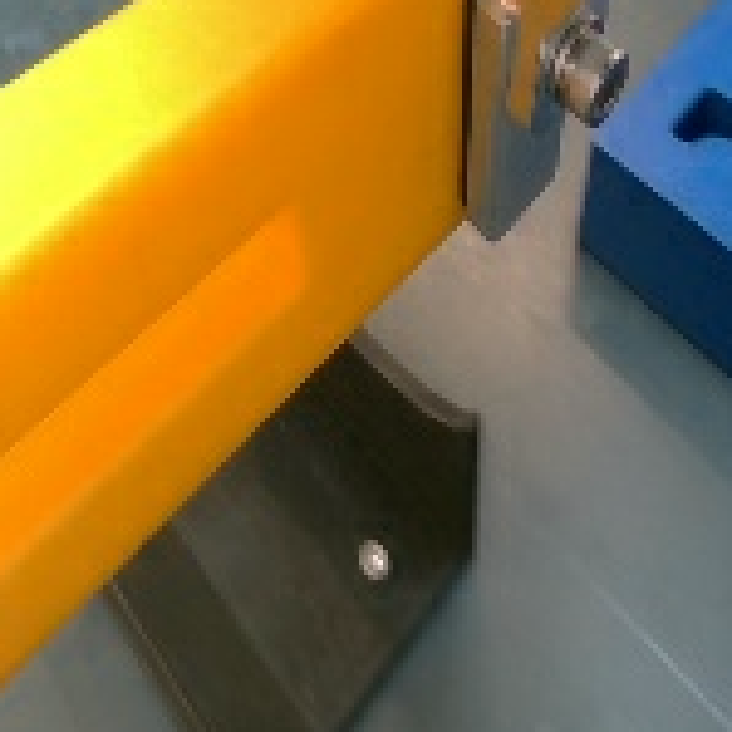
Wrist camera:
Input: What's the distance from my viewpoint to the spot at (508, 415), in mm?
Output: about 320 millimetres
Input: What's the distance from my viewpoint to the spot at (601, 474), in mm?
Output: about 304 millimetres
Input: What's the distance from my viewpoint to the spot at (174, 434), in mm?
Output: about 127 millimetres
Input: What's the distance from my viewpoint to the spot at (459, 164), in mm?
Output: about 148 millimetres
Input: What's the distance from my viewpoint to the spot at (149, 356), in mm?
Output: about 123 millimetres
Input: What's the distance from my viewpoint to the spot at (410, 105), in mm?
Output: about 129 millimetres
